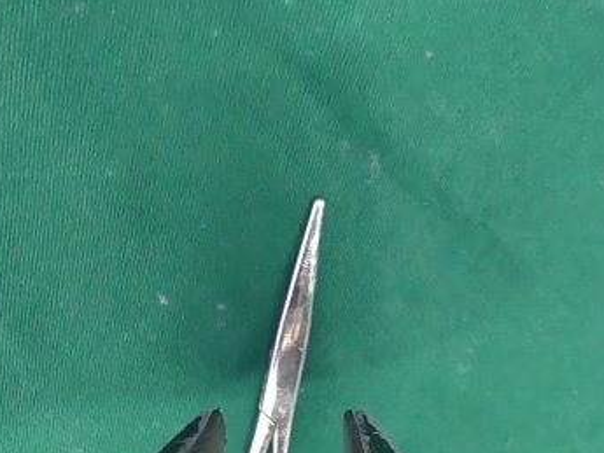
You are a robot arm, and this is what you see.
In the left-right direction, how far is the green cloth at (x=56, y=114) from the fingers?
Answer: Left by 4.0 centimeters.
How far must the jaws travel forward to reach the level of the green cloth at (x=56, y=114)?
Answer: 2.8 centimeters.
